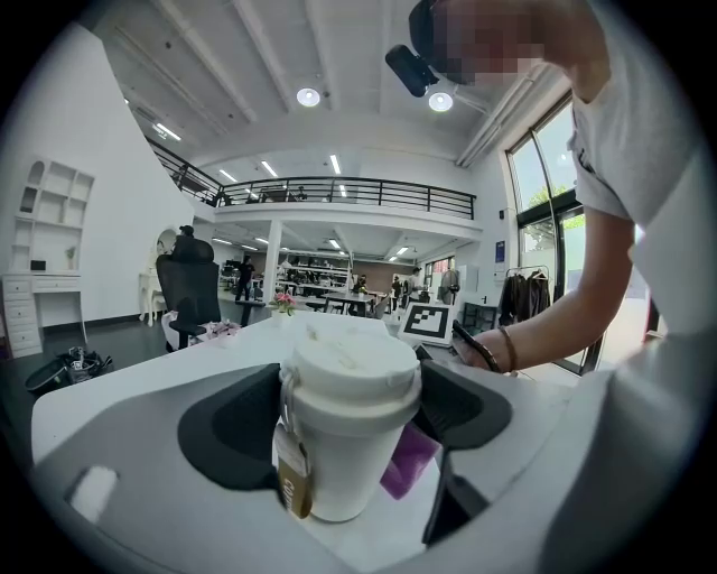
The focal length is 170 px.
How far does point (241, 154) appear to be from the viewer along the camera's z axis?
15.995 feet

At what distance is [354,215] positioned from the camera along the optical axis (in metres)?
3.971

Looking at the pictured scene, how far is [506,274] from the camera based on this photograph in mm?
2858

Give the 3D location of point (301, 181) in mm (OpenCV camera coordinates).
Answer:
(-1529, -3066, 4465)

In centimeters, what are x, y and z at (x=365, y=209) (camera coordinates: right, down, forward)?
(29.8, -180.7, 386.8)

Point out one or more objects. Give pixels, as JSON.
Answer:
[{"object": "cup", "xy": [345, 419]}]

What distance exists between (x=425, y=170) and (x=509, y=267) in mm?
3339

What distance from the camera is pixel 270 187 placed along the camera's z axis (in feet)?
14.857

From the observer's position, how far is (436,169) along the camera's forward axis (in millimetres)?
3991

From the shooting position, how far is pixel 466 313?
389.6 centimetres

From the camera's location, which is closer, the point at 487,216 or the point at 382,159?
the point at 487,216

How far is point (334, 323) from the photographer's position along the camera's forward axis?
2.667 ft

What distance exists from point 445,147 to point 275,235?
551.7cm

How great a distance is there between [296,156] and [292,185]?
8.318 ft

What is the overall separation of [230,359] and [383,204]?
4555 mm

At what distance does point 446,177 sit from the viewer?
13.015 feet
